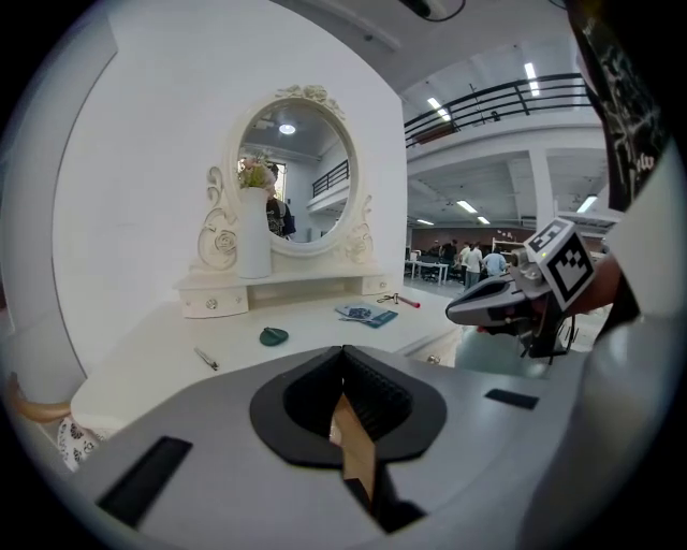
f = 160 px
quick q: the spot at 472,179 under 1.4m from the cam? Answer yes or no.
no
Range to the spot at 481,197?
~3.25m
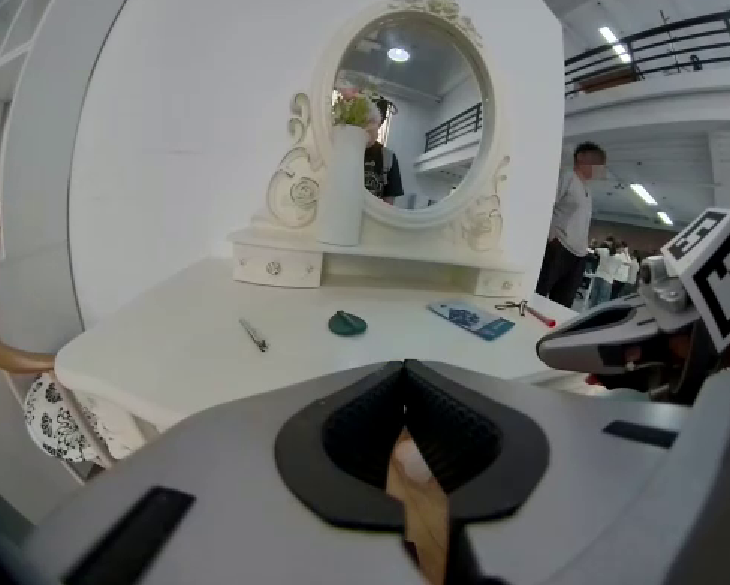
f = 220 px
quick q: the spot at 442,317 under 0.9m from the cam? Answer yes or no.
yes
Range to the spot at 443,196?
~0.55m
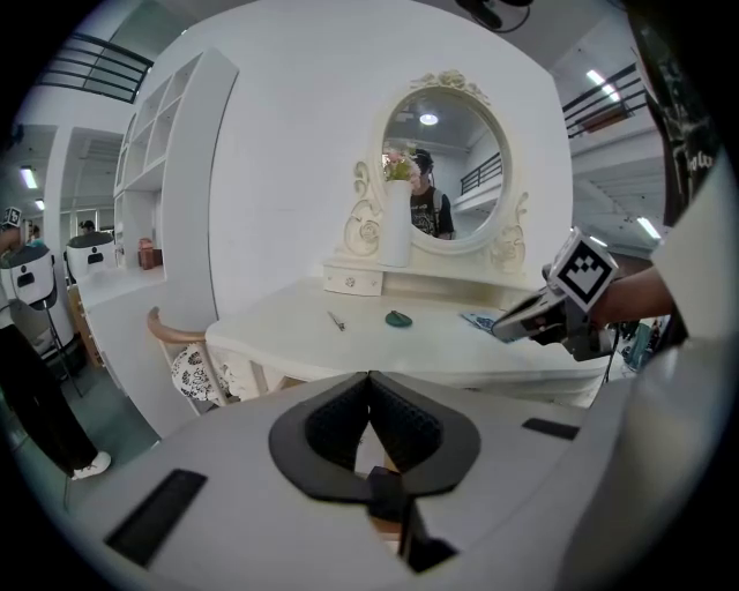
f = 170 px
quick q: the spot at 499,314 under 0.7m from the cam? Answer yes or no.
yes
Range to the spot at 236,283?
~0.69m
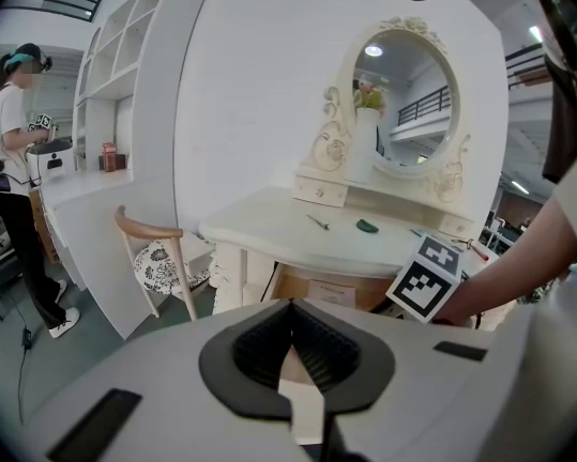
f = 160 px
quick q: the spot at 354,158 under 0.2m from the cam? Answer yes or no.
no
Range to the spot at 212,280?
~0.34m
